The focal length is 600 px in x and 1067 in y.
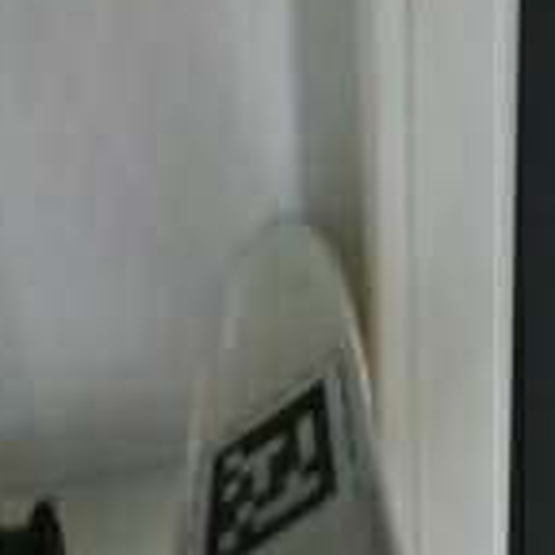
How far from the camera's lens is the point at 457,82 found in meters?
0.118

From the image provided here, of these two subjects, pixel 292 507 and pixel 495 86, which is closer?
pixel 292 507

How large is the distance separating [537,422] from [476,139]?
0.066m

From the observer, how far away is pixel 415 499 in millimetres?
137

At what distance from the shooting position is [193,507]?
95 mm

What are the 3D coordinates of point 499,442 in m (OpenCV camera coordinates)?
(0.049, 0.021, 0.134)

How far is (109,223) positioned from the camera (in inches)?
5.90

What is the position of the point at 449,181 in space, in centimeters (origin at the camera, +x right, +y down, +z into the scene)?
(3.5, -1.1, 12.2)

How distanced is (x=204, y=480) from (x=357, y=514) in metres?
0.027

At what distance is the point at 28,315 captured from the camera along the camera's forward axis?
15.4cm

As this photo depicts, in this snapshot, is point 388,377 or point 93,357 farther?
point 93,357

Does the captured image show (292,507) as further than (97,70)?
No

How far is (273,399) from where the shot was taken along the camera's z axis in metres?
0.105

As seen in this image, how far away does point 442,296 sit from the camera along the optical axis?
12.7cm

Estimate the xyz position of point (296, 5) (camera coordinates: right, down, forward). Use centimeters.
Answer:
(0.4, -3.6, 14.0)

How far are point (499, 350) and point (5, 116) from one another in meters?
0.117

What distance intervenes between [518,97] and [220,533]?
0.328 ft

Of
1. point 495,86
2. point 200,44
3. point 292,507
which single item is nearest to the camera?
point 292,507

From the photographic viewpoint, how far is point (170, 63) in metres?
0.142

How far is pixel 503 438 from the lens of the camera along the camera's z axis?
0.134 m

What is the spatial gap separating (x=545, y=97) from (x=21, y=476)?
145 mm

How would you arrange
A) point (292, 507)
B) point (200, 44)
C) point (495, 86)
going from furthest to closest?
1. point (200, 44)
2. point (495, 86)
3. point (292, 507)

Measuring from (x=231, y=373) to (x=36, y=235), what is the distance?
6.4cm
